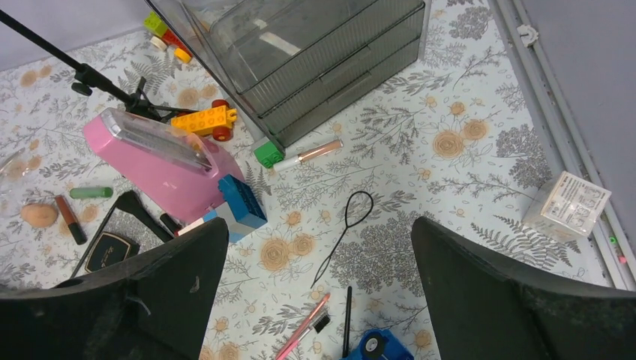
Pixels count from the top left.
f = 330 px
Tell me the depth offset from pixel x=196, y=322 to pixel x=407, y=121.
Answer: Seen from the camera, pixel x=407, y=121 lies further off than pixel x=196, y=322 by about 348 mm.
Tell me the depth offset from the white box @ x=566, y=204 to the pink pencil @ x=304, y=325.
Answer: Seen from the camera, the pink pencil @ x=304, y=325 lies further off than the white box @ x=566, y=204 by about 74 mm.
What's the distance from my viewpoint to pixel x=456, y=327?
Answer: The distance from the camera to pixel x=456, y=327 comes out to 101 mm.
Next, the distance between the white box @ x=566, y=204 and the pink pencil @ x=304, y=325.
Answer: As the crow flies, the white box @ x=566, y=204 to the pink pencil @ x=304, y=325 is 329 mm.
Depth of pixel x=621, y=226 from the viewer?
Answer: The estimated depth of pixel x=621, y=226 from the camera is 400 mm.
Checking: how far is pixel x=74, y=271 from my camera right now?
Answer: From the viewpoint of this photo, pixel x=74, y=271 is 503 mm away.
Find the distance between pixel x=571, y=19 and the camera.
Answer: The z-distance from the camera to pixel x=571, y=19 is 419 mm.
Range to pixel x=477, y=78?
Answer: Judging by eye, pixel x=477, y=78 is 456 mm from the camera.
